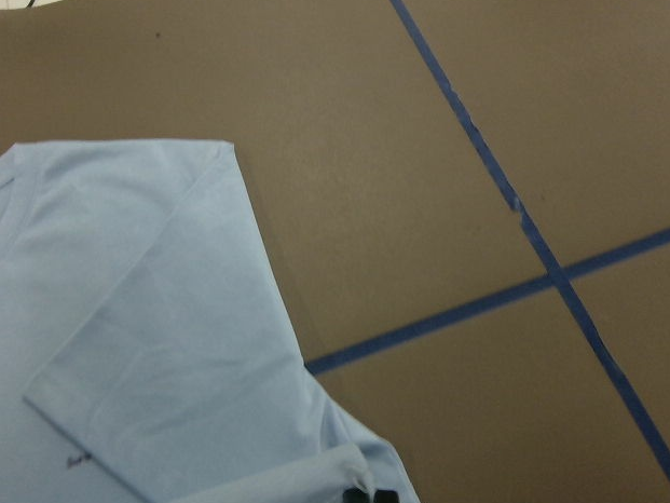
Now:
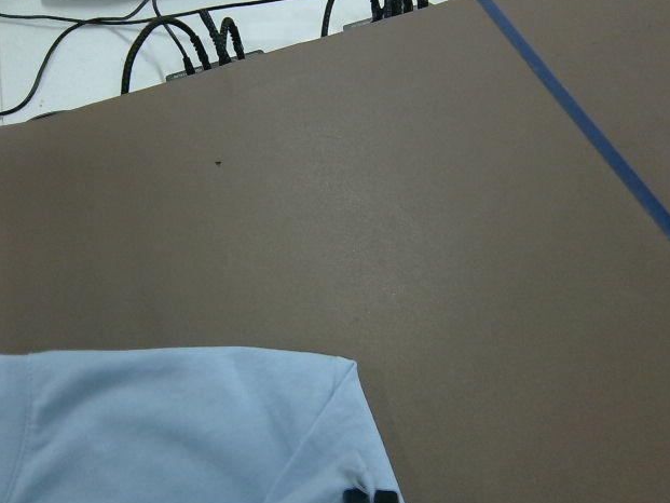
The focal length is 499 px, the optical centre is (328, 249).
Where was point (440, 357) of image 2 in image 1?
[287, 143]
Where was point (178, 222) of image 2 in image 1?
[131, 70]
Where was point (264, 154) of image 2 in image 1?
[190, 29]
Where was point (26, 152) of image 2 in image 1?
[30, 29]
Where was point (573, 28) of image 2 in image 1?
out of view
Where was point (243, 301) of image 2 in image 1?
[169, 114]
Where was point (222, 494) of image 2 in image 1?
[151, 210]
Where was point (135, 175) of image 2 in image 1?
[103, 42]
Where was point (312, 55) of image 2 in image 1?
out of view
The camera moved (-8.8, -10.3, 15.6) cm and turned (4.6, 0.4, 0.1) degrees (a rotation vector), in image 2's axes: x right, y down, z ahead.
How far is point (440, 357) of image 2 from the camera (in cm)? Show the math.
Same point in image 1: (287, 143)
Lens distortion: small
With the camera's turn undone = (287, 143) rotated by (-4.6, -0.4, -0.1) degrees = (284, 184)
Shift in y = 184 - 357 = -173 px
Pixels from centre = 184 - 249 = -65 px
Depth = (focal length × move down - pixels from centre × move ahead) / shift = (499 × (-10.3) - (-65) × 15.6) / (-173) = (-5139.7 - (-1014)) / (-173) = -4125.7 / (-173) = 23.8 cm
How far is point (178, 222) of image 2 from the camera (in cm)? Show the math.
Same point in image 1: (131, 70)
Lens distortion: small
With the camera's turn undone = (131, 70) rotated by (-4.6, -0.4, -0.1) degrees = (132, 114)
Shift in y = 114 - 222 = -108 px
Pixels from centre = 114 - 249 = -135 px
Depth = (focal length × move down - pixels from centre × move ahead) / shift = (499 × (-10.3) - (-135) × 15.6) / (-108) = (-5139.7 - (-2106)) / (-108) = -3033.7 / (-108) = 28.1 cm
